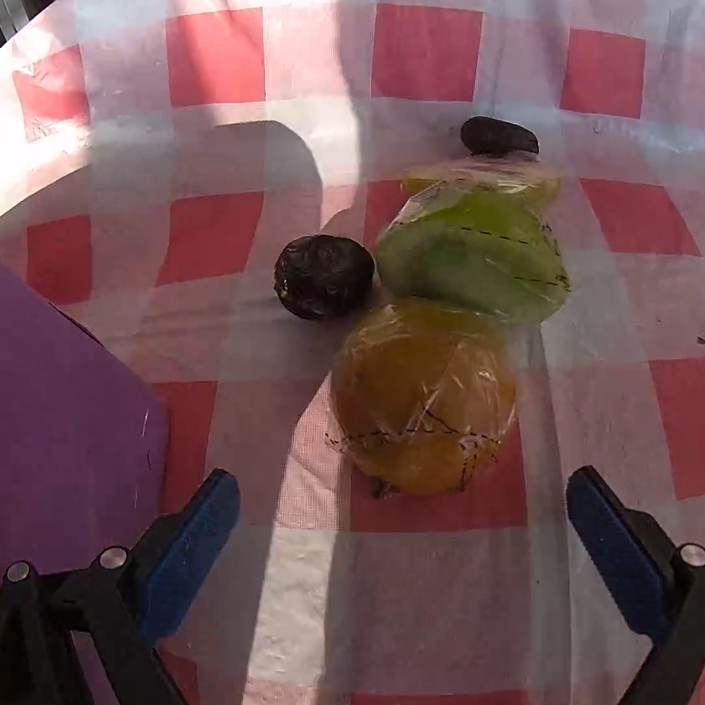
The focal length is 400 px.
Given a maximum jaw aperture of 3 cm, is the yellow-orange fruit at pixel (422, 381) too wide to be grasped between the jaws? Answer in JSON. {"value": true}
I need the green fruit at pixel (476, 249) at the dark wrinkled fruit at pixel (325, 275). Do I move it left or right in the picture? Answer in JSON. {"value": "left"}
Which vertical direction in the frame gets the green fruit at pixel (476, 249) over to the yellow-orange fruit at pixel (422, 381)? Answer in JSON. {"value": "down"}
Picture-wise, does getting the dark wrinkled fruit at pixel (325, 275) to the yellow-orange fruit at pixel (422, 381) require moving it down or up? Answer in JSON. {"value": "down"}
